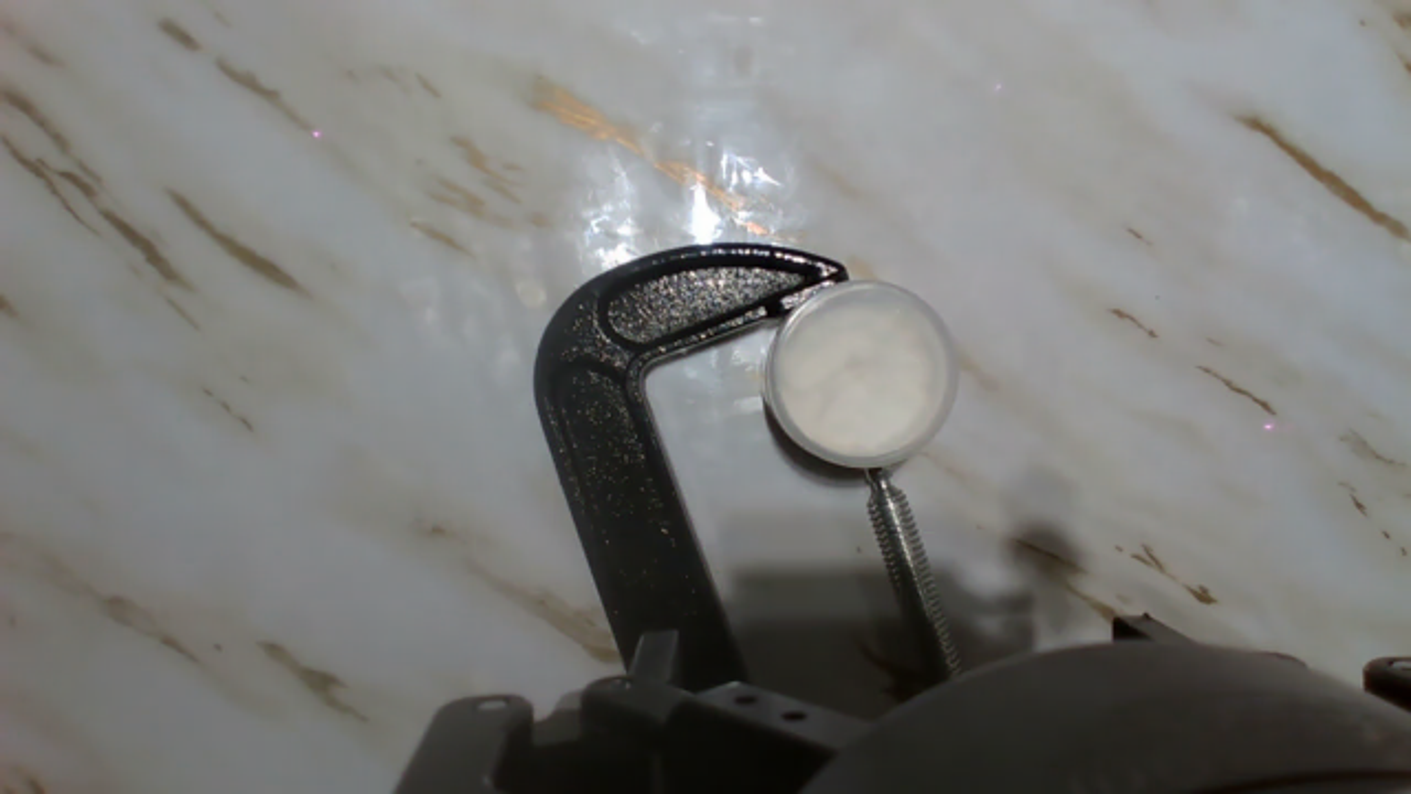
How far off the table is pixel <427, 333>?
0.0cm

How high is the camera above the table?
42.4cm

